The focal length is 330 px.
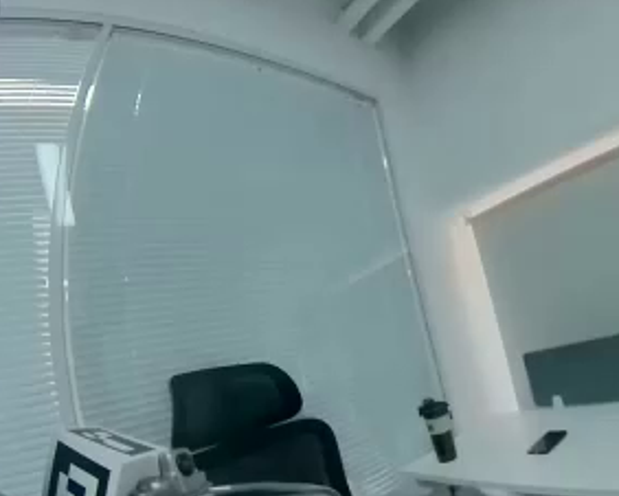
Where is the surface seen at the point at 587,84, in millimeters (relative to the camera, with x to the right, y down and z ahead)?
(989, -726, 968)

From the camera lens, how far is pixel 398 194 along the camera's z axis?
1.50m

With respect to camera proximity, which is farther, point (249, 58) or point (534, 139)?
point (249, 58)

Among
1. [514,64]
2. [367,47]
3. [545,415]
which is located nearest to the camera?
[545,415]

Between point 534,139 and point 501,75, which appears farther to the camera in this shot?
point 501,75

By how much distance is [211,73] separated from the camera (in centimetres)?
134.2

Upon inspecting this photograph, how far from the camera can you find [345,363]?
1.08 metres

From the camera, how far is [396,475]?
94.9cm

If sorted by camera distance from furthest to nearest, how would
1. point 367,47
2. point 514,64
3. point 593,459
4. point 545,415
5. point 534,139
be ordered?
1. point 367,47
2. point 514,64
3. point 534,139
4. point 545,415
5. point 593,459

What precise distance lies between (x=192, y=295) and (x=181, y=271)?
3.02 inches

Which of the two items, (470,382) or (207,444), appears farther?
(470,382)

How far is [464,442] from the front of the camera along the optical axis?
3.113 ft

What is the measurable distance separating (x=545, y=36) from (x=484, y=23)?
0.42 meters

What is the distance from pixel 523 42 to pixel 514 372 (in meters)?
1.59

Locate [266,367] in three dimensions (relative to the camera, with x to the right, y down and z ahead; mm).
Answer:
(-127, 311, 896)

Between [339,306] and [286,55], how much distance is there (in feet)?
3.78

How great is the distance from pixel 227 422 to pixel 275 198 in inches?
29.40

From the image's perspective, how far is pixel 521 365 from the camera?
1.22 meters

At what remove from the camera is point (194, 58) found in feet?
4.39

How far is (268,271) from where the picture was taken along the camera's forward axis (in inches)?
44.05

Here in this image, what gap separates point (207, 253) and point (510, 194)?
1.27 meters

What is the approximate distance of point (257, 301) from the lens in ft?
3.48

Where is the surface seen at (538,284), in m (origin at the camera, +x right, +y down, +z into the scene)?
(0.967, 0.126, 1.188)
